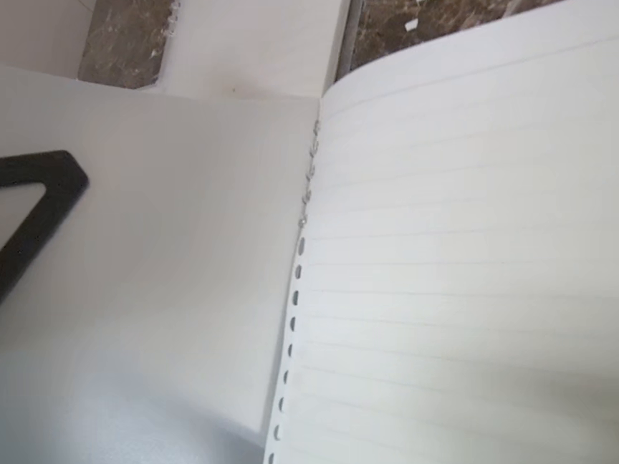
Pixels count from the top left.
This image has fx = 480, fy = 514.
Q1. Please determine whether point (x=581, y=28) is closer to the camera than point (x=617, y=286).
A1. no

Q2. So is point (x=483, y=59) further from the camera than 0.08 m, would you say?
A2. yes

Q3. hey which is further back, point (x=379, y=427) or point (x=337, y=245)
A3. point (x=337, y=245)

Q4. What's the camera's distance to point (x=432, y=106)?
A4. about 0.169 m

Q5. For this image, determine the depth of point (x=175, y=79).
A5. about 0.355 m

